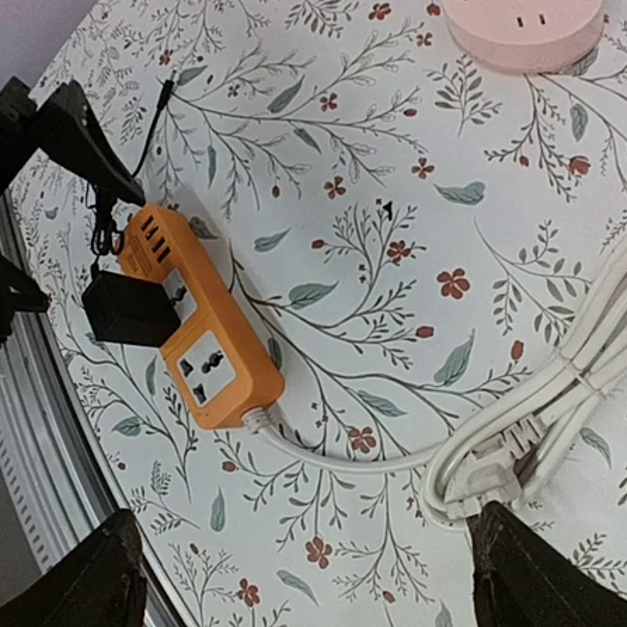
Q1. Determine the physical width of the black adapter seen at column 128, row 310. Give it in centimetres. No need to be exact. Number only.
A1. 4

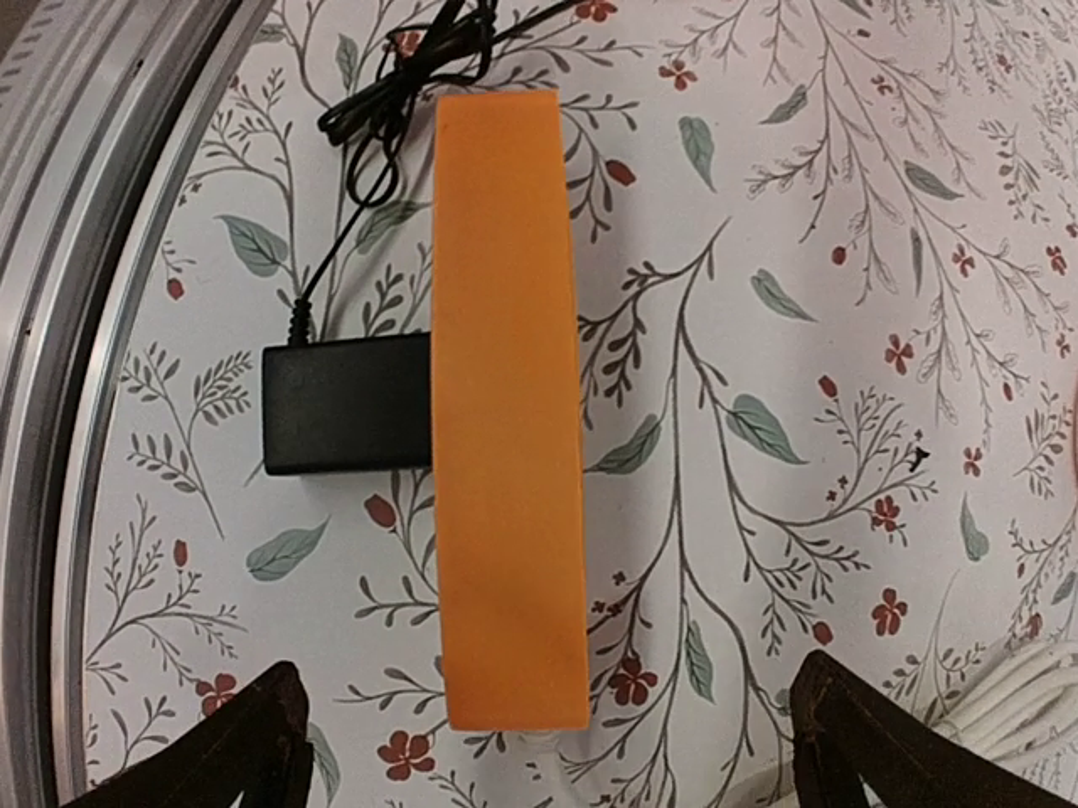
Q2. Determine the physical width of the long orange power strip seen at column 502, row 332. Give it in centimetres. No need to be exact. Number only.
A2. 3

